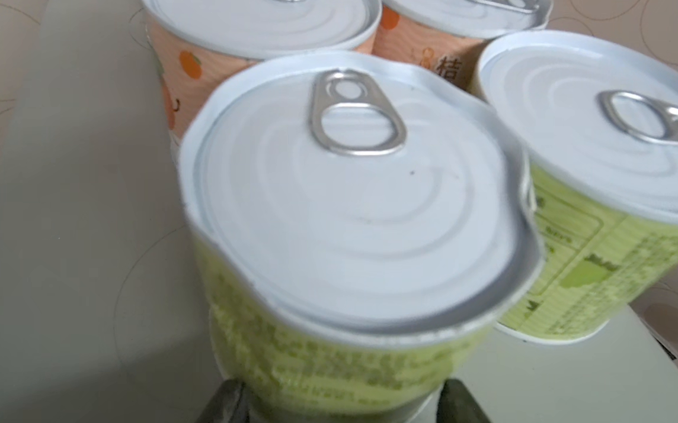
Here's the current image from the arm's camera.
**Question:** I need to know: is the spot at (x=322, y=168) nearer the camera than the counter at (x=53, y=254) is? Yes or no?
**Answer:** Yes

**Question:** What depth would a depth sensor at the camera report for the spot at (x=418, y=422)? (in centimetres) Just the number.
**Answer:** 11.4

**Question:** Can you tell how far the spot at (x=125, y=155) is from the camera? (in centimetres) Just the number.
**Answer:** 15.5

**Question:** Which is more close to camera, the spot at (x=312, y=286) or the spot at (x=13, y=205)?
**Answer:** spot at (x=312, y=286)

**Question:** The spot at (x=418, y=422) to the counter at (x=53, y=254), how far? (in centimetres) Just the number.
**Answer:** 12.0

**Question:** depth from camera for the spot at (x=543, y=3)
(in centimetres) Just the number.
**Answer:** 15.0

**Question:** is the camera less than 30 cm away from the spot at (x=524, y=316)
Yes or no?
**Answer:** Yes

